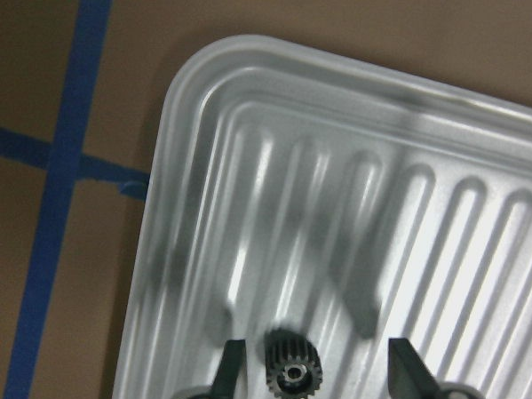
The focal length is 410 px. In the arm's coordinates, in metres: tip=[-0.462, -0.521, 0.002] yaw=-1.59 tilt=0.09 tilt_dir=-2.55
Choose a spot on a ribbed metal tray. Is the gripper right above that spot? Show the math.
Ribbed metal tray: at (445, 230)
Spot straight below the gripper: (316, 361)
Gap right in the image ≈ 0.050 m
Gap up in the image ≈ 0.050 m
Image right, in the arm's axes = (cos(yaw), sin(yaw)) = (cos(-1.59), sin(-1.59)) = (-0.019, -1.000)
Image up, in the arm's axes = (-sin(yaw), cos(yaw)) = (1.000, -0.019)
Move = gap right × image right + gap up × image up = 0.050 × (-0.019, -1.000) + 0.050 × (1.000, -0.019) = (0.049, -0.051) m
New position = tip + move = (-0.462, -0.521) + (0.049, -0.051) = (-0.413, -0.572) m
Length of the move = √(0.049² + (-0.051)²) = 0.071 m
Lined up (within 0.02 m)? 0.071 ≥ 0.02, so no
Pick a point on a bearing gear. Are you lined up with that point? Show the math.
Bearing gear: at (286, 373)
Spot straight below the gripper: (316, 361)
Gap right in the image ≈ -0.011 m
Gap up in the image ≈ -0.002 m
Image right, in the arm's axes = (cos(yaw), sin(yaw)) = (cos(-1.59), sin(-1.59)) = (-0.019, -1.000)
Image up, in the arm's axes = (-sin(yaw), cos(yaw)) = (1.000, -0.019)
Move = gap right × image right + gap up × image up = -0.011 × (-0.019, -1.000) + (-0.002) × (1.000, -0.019) = (-0.002, 0.011) m
New position = tip + move = (-0.462, -0.521) + (-0.002, 0.011) = (-0.464, -0.510) m
Length of the move = √((-0.002)² + 0.011²) = 0.011 m
Lined up (within 0.02 m)? 0.011 < 0.02, so yes
